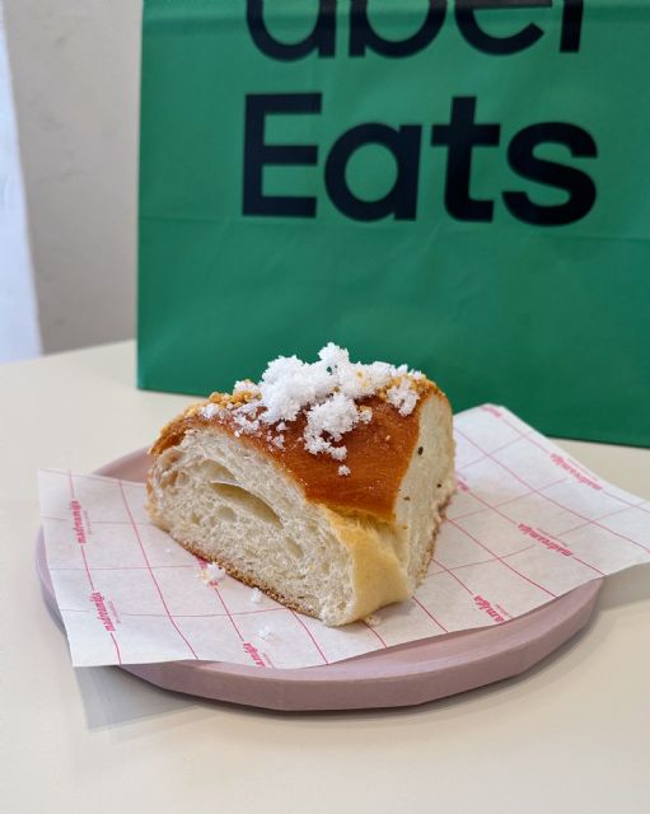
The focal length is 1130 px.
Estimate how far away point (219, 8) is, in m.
0.593
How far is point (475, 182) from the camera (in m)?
0.582
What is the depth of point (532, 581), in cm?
43.2
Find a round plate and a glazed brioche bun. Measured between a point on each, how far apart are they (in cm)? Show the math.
Round plate: at (375, 667), depth ≈ 37.8 cm
Glazed brioche bun: at (311, 501), depth ≈ 41.3 cm
Gap in the image plane ≈ 5.7 cm
Depth gap = 41.3 - 37.8 = 3.5 cm
Straight-line distance = sqrt(gap in the image plane^2 + depth gap^2) = sqrt(5.7^2 + 3.5^2) = 6.7 cm
